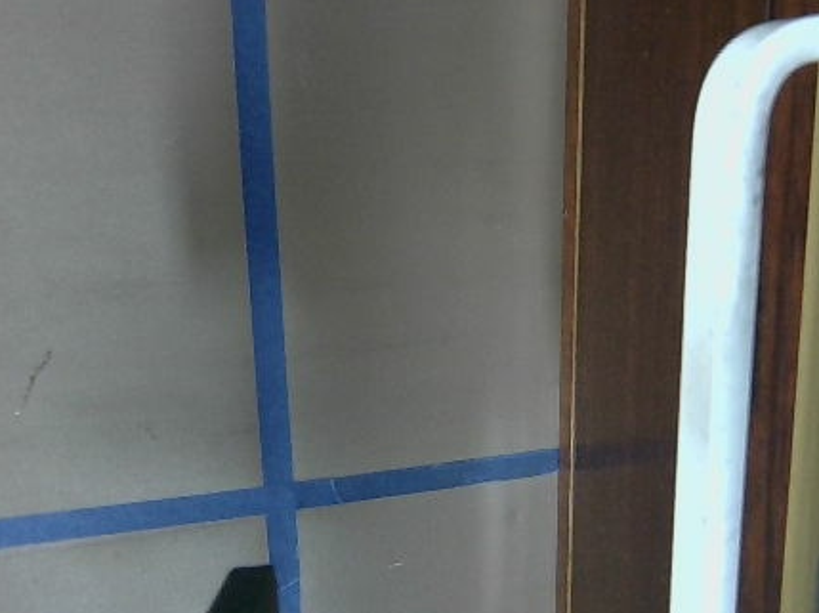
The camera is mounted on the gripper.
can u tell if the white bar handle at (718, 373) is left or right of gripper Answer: right
